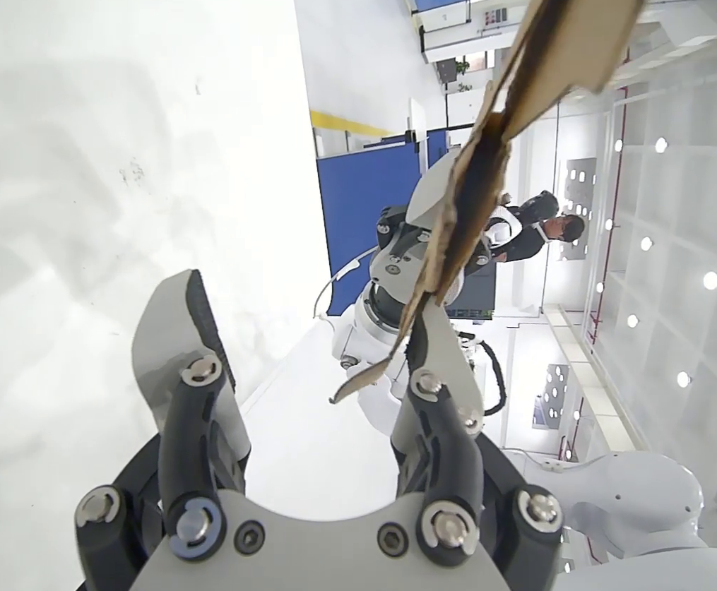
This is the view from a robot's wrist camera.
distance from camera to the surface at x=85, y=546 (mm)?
56 mm
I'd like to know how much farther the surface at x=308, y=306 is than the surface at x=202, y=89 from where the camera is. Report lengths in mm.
255 mm
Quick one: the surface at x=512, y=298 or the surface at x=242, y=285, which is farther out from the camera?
the surface at x=512, y=298
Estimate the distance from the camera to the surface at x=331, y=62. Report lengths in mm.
2619 mm
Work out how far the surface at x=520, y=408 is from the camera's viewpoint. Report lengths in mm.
6979 mm
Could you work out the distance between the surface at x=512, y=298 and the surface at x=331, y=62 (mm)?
5949 mm
